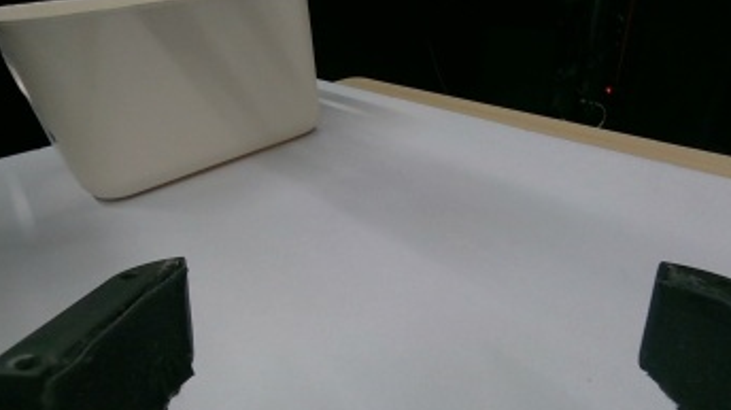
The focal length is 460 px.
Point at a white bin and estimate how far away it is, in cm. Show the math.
Location: (164, 73)
Opposite edges: (33, 105), (314, 70)
Span in the image = √((314 - 33)² + (105 - 70)²) = 283 px
True span ≈ 23.5 cm
Depth = focal length · true span / span in the image = 460 · 23.5 / 283 = 38.2 cm
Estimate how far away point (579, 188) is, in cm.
35.1
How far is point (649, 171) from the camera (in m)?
0.361
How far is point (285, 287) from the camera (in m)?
0.283
